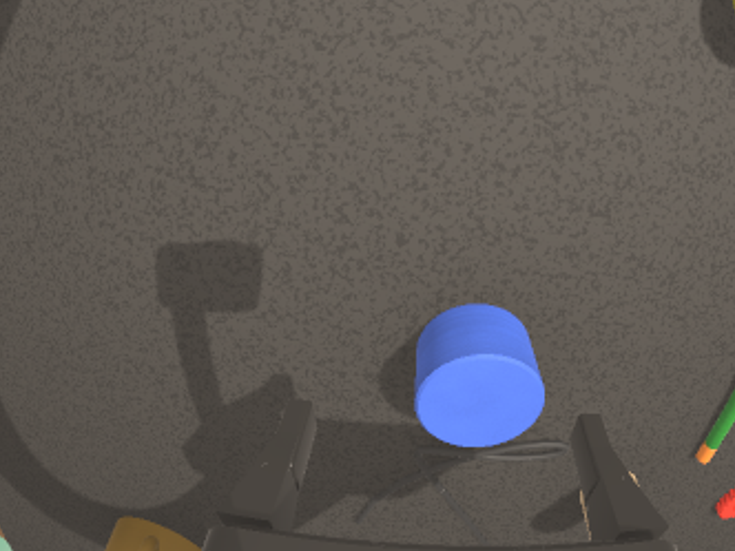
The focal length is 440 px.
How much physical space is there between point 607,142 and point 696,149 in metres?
0.035

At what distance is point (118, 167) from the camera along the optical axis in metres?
0.145

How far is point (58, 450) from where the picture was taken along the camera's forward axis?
0.822 ft

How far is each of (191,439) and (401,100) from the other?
197 millimetres

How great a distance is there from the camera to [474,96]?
0.399 ft

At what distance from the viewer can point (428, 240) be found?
14.6 cm

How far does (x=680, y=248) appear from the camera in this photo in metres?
0.133

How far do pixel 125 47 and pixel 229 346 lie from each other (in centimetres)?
12.5

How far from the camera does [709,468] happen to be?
0.190 metres

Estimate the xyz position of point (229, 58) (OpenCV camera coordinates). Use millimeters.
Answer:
(-46, -69, 124)

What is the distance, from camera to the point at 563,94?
0.117m

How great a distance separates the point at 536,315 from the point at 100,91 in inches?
7.23

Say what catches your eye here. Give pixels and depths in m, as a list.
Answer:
- cylinder (477, 377): 0.132 m

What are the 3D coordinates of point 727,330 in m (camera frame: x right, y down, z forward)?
(0.158, 0.021, 0.145)

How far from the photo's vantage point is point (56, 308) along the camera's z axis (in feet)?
0.600
